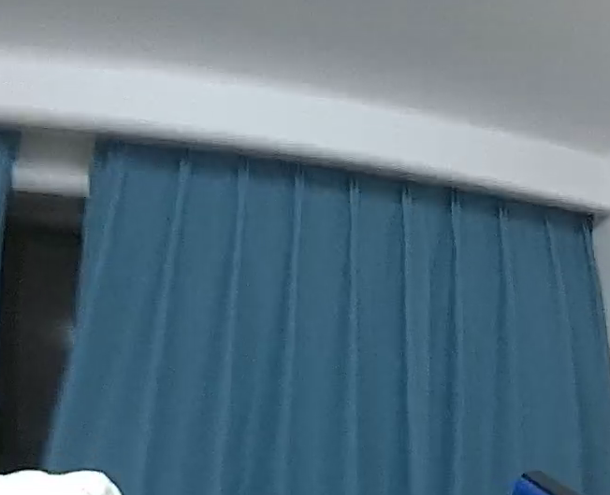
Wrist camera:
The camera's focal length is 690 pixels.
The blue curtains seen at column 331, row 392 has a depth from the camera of 1.86 m.
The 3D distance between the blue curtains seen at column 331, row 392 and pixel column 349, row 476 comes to 0.24 m.
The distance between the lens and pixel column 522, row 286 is 2.15 m.
